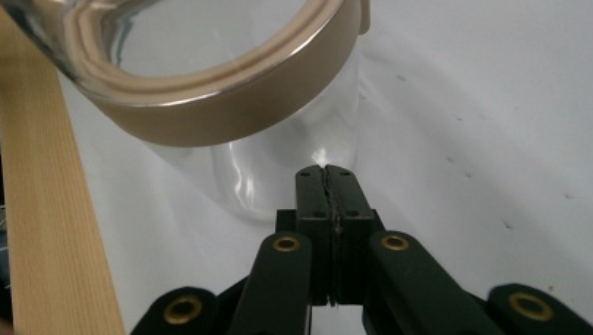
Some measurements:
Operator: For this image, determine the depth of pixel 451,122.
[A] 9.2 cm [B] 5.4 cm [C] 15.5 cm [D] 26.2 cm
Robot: [C] 15.5 cm
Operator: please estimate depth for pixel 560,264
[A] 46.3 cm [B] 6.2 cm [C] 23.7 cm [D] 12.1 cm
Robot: [D] 12.1 cm
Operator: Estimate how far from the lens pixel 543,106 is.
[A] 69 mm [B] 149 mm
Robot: [B] 149 mm
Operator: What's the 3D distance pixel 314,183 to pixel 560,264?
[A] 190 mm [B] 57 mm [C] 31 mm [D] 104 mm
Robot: [D] 104 mm
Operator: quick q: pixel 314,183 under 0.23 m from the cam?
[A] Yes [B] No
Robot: [A] Yes
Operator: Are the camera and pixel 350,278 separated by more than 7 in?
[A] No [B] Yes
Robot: [A] No
